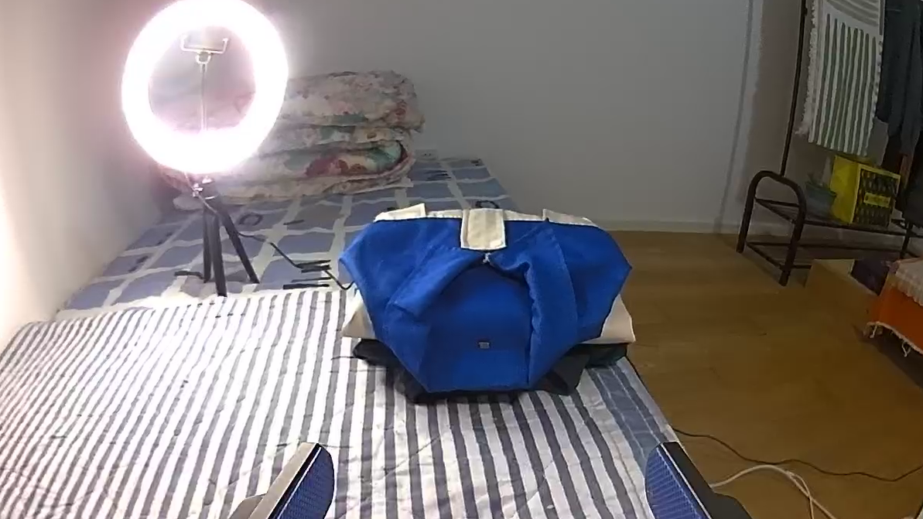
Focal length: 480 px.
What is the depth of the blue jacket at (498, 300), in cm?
49.5
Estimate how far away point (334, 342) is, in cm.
56.0
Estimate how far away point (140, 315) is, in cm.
59.7
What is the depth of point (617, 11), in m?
1.707
